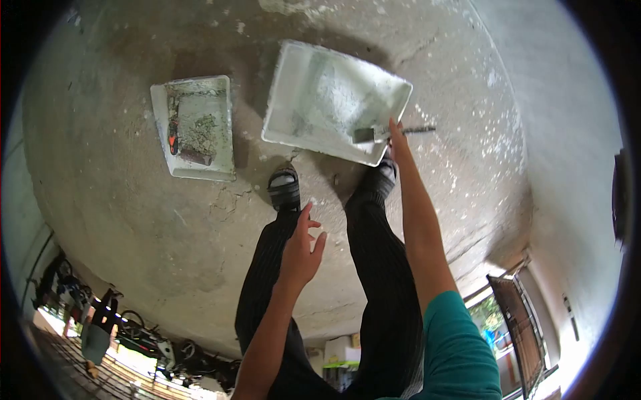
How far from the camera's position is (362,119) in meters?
0.536

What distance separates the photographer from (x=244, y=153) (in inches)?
24.79

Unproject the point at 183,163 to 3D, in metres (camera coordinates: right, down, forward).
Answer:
(-0.469, -0.133, 0.613)

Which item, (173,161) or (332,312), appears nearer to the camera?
(173,161)

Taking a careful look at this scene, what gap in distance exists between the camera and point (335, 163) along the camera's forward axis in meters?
0.652

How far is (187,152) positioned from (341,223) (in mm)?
638

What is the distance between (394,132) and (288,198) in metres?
0.386

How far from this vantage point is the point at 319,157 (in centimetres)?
63.4

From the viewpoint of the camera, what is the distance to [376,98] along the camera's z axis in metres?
0.496

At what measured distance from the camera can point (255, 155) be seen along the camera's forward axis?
63.6 cm

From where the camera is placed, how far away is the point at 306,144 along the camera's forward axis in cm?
55.2

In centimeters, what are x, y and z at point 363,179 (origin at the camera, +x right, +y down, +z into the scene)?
(16.2, -7.3, 67.2)

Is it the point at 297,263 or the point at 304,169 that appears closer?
the point at 297,263

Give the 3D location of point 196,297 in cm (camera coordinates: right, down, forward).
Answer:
(-94.8, 76.8, 131.1)

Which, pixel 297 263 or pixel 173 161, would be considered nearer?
pixel 297 263

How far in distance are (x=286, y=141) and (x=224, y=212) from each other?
43.3 cm

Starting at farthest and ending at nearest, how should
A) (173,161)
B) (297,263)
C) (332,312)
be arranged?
(332,312) → (173,161) → (297,263)

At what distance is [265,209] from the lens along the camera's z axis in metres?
0.758

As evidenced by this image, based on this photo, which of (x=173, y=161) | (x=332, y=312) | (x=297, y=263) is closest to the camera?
(x=297, y=263)

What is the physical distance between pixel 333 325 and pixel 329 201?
1361mm

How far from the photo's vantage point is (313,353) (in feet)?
6.961

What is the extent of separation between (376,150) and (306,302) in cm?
111.6

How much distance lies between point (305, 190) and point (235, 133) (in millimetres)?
306
